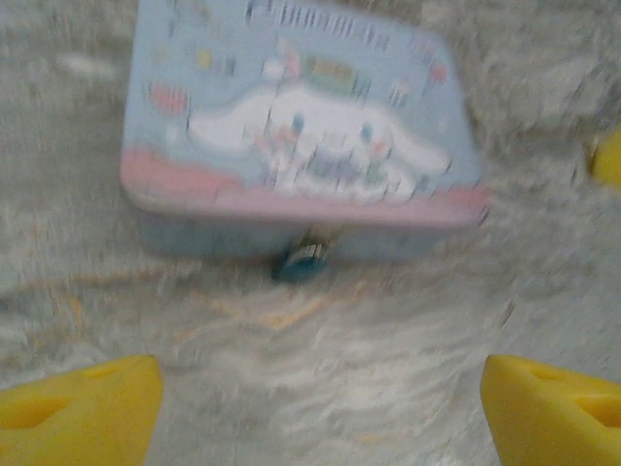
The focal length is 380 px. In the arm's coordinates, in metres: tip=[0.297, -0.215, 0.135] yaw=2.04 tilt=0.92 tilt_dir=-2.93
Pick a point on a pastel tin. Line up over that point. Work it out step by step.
Pastel tin: at (290, 125)
Going straight down, the gripper lands at: (245, 392)
Gap right in the image: about -0.001 m
Gap up in the image: about 0.109 m
Image right, in the arm's axes = (cos(yaw), sin(yaw)) = (cos(2.04), sin(2.04)) = (-0.452, 0.892)
Image up, in the arm's axes = (-sin(yaw), cos(yaw)) = (-0.892, -0.452)
Move = gap right * image right + gap up * image up = -0.001 * (-0.452, 0.892) + 0.109 * (-0.892, -0.452) = (-0.097, -0.050) m
Goal = tip + move = (0.297, -0.215) + (-0.097, -0.050) = (0.200, -0.265) m
Length of the move = sqrt((-0.097)^2 + (-0.050)^2) = 0.109 m
Lined up before moving (within 0.02 m)? 0.109 >= 0.02, so no
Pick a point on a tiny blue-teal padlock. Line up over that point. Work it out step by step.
Tiny blue-teal padlock: at (306, 258)
Going straight down, the gripper lands at: (245, 392)
Gap right in the image: about 0.020 m
Gap up in the image: about 0.064 m
Image right, in the arm's axes = (cos(yaw), sin(yaw)) = (cos(2.04), sin(2.04)) = (-0.452, 0.892)
Image up, in the arm's axes = (-sin(yaw), cos(yaw)) = (-0.892, -0.452)
Move = gap right * image right + gap up * image up = 0.020 * (-0.452, 0.892) + 0.064 * (-0.892, -0.452) = (-0.066, -0.011) m
Goal = tip + move = (0.297, -0.215) + (-0.066, -0.011) = (0.231, -0.226) m
Length of the move = sqrt((-0.066)^2 + (-0.011)^2) = 0.067 m
Lined up before moving (within 0.02 m)? 0.067 >= 0.02, so no
